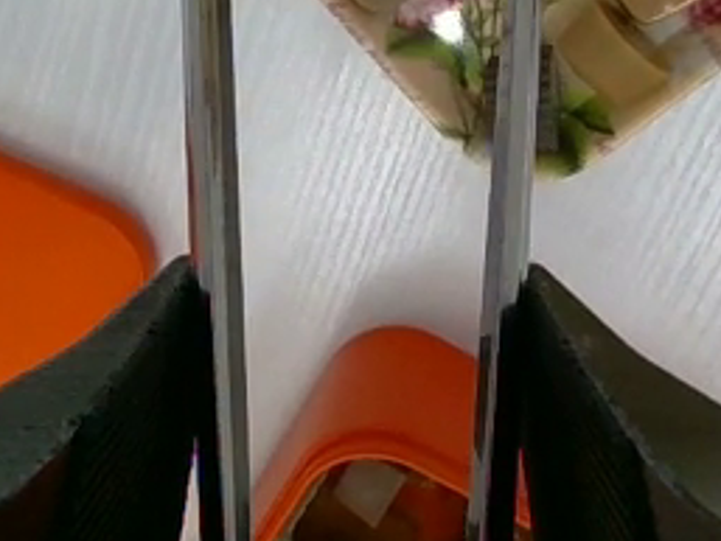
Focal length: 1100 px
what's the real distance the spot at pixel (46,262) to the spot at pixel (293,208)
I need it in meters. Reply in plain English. The estimated distance from the spot at pixel (293,208) to the spot at pixel (46,262) is 0.075 meters.
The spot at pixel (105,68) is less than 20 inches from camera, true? yes
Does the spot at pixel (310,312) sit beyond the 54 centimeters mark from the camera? no
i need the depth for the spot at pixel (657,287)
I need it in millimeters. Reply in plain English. Looking through the camera, the spot at pixel (657,287) is about 297 millimeters away.
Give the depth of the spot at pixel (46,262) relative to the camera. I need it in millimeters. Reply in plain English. From the viewpoint of this photo, the spot at pixel (46,262) is 317 millimeters away.
